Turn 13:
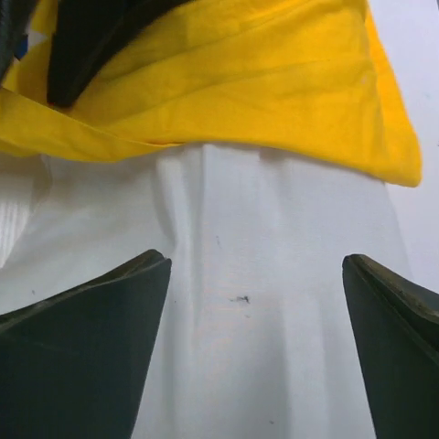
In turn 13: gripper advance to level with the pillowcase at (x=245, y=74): 147 mm
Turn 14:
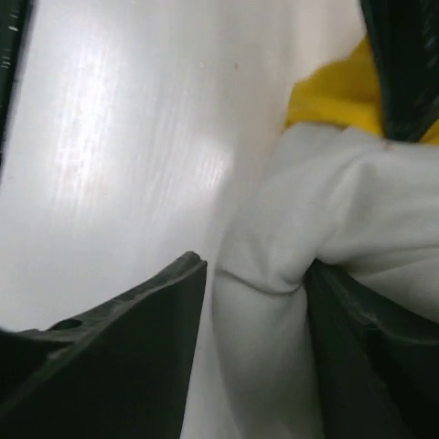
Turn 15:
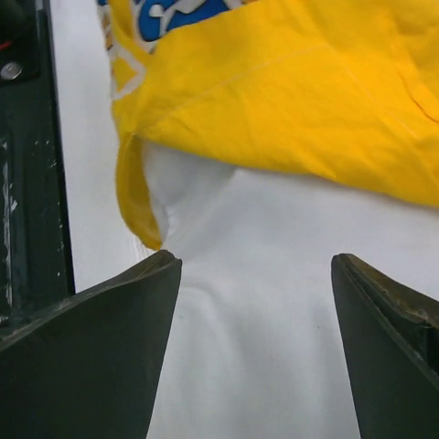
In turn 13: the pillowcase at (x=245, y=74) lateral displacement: Left 8 mm
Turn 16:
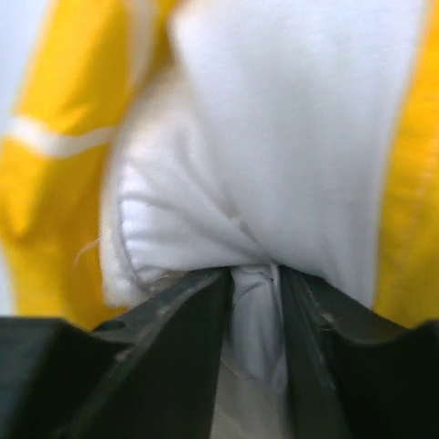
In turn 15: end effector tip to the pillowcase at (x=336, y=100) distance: 116 mm
